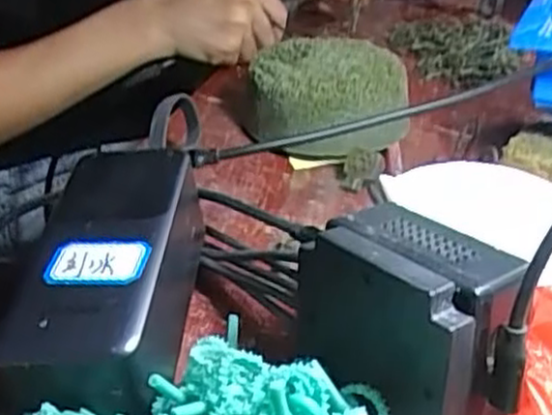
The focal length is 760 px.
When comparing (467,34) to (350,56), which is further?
(467,34)

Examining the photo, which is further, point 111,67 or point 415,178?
point 111,67

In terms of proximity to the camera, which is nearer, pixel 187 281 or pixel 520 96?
pixel 187 281

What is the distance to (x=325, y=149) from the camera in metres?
0.480

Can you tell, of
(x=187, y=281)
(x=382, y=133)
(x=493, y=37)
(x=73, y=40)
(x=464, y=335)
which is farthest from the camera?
(x=493, y=37)

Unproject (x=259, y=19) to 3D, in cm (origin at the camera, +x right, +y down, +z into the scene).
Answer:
(-1.2, -13.5, 55.3)

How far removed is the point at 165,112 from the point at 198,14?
15.5 cm

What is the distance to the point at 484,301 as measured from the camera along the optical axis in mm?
256

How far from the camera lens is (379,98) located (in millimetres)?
491

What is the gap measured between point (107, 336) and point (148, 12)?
1.126 feet

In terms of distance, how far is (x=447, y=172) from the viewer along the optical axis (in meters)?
0.387

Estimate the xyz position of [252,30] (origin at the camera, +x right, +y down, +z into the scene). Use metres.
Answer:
(-0.017, -0.128, 0.556)

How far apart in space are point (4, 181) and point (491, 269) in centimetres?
51.7

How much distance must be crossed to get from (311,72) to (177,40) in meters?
0.112

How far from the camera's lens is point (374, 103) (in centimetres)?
49.0

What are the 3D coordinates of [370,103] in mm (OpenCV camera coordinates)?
(61, -67, 490)

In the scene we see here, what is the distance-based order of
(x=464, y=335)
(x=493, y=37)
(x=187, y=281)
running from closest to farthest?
1. (x=464, y=335)
2. (x=187, y=281)
3. (x=493, y=37)

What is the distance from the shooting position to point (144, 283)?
0.284m

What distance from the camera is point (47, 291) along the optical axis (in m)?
0.284

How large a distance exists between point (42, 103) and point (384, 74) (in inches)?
9.71

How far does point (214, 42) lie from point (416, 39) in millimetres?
241

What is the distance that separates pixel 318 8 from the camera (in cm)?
68.6

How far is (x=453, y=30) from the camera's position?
0.718 m
